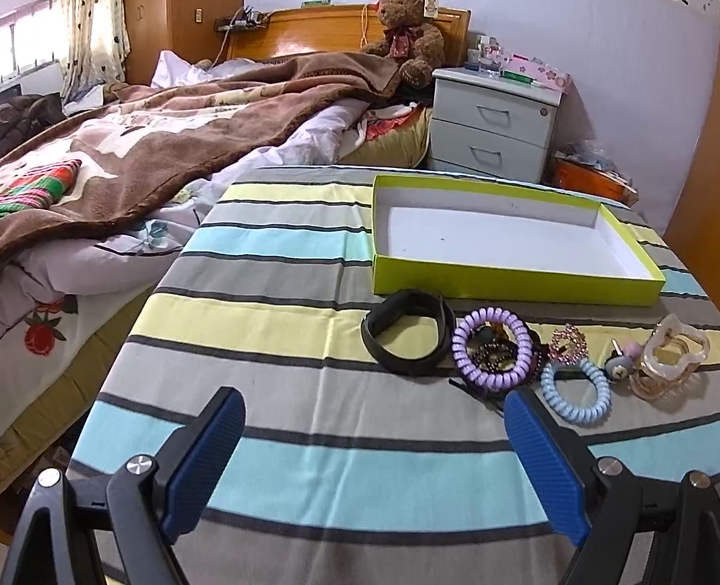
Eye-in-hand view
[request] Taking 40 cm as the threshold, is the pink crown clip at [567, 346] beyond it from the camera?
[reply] no
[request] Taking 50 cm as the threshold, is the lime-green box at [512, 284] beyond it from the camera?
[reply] no
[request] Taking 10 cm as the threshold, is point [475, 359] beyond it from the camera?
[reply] yes
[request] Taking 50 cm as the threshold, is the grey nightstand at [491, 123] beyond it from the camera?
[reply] yes
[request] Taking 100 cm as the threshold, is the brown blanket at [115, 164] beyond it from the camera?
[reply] no
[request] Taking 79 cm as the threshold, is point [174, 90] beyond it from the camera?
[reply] yes
